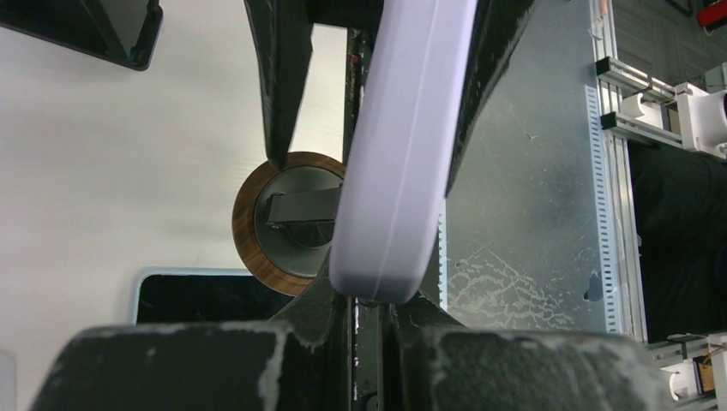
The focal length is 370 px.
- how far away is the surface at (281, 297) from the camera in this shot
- 36.3 centimetres.
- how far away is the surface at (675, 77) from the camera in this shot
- 259.1 centimetres.
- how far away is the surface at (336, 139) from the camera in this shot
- 43.1 centimetres.
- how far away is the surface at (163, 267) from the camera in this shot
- 33.0 centimetres.
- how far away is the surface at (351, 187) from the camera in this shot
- 6.7 centimetres.
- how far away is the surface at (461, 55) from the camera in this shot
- 7.0 centimetres.
